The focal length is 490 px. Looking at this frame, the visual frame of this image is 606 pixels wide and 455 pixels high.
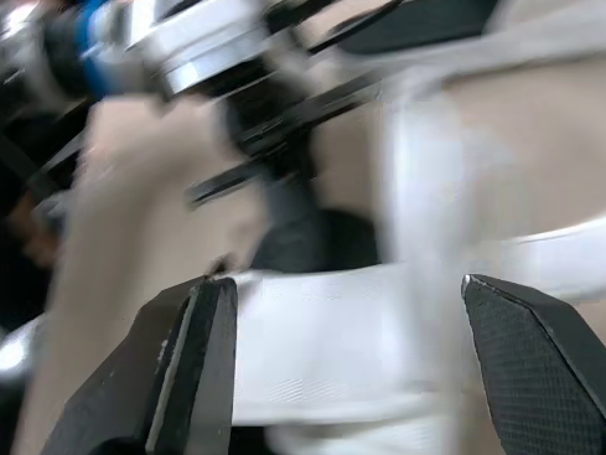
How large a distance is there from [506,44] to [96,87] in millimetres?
261

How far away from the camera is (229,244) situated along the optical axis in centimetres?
29.8

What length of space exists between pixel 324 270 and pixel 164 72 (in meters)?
0.12

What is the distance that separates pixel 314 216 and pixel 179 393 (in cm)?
19.3

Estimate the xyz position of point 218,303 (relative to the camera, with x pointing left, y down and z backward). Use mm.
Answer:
(14, 13, -81)

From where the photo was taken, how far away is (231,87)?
9.30 inches

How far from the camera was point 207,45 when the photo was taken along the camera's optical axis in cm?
21.3

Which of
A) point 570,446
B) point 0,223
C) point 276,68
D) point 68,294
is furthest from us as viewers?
point 0,223

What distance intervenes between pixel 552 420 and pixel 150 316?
0.198 feet

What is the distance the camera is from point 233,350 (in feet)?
0.30

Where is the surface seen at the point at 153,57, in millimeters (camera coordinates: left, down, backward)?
(68, -76, -220)

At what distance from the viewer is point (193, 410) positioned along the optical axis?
61 mm

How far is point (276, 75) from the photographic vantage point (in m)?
0.24

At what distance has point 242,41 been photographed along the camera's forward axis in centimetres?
21.3

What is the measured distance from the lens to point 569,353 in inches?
2.57

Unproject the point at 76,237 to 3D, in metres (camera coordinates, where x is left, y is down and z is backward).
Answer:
(0.166, 0.008, -0.353)

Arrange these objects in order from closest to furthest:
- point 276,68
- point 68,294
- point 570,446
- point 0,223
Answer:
point 570,446 < point 276,68 < point 68,294 < point 0,223

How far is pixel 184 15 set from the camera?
21.1 cm

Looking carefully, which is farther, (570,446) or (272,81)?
(272,81)

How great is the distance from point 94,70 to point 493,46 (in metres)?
0.25

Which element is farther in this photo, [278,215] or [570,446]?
[278,215]

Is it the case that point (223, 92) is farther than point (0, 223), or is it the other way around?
point (0, 223)

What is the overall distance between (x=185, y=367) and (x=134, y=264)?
0.27 metres
